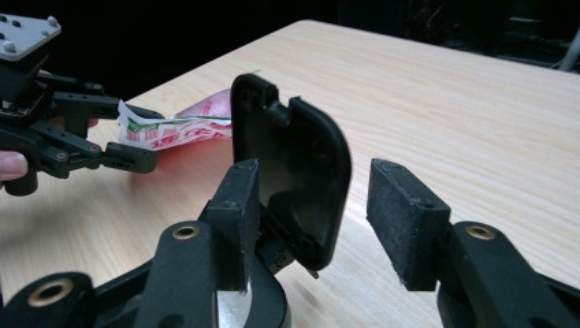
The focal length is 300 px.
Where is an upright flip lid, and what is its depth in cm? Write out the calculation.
Location: (294, 170)
Opposite edges: (249, 73), (337, 237)
Size in pixels = sqrt((337 - 249)^2 + (237 - 73)^2) = 186 px
Real size: about 7.4 cm
Depth = focal length * real size / size in pixels = 300 * 7.4 / 186 = 11.9 cm
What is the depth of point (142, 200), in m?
0.305
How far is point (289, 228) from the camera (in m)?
0.139
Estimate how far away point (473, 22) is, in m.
1.567
